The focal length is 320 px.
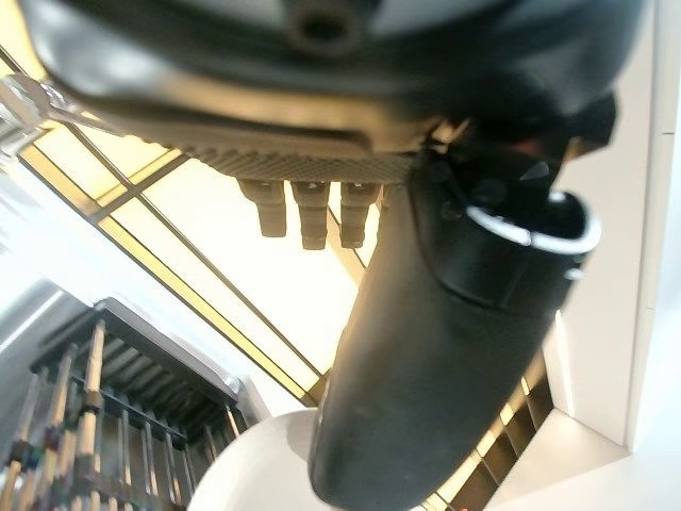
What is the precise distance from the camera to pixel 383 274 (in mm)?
64

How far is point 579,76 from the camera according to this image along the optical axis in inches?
1.84

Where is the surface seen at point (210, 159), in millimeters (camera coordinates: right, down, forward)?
(-32, -25, 72)

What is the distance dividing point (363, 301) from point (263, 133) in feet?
0.131

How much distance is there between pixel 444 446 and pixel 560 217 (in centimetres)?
5.9

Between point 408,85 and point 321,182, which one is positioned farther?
point 321,182

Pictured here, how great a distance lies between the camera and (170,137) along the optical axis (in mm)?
62

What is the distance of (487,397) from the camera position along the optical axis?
6.5 centimetres

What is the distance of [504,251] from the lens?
0.048m

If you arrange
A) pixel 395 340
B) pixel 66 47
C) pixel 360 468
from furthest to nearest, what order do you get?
1. pixel 360 468
2. pixel 395 340
3. pixel 66 47

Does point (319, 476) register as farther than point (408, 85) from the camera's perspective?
Yes

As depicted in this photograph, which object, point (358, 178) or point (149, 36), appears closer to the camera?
point (149, 36)

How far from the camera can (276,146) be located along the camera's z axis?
0.220ft

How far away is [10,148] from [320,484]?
0.429 m

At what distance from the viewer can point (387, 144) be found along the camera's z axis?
6.2cm

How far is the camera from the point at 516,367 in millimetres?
60

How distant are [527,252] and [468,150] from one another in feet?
0.073

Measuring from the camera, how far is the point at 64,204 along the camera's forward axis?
0.368 m

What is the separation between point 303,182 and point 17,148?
1.327 feet

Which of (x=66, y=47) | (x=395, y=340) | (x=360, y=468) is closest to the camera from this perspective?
(x=66, y=47)

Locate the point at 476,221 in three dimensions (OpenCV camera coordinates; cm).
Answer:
(1.8, -0.7, 4.9)

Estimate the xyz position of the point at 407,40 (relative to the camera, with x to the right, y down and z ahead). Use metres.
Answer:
(0.007, -0.033, 0.046)

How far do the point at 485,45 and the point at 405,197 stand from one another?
0.083 feet
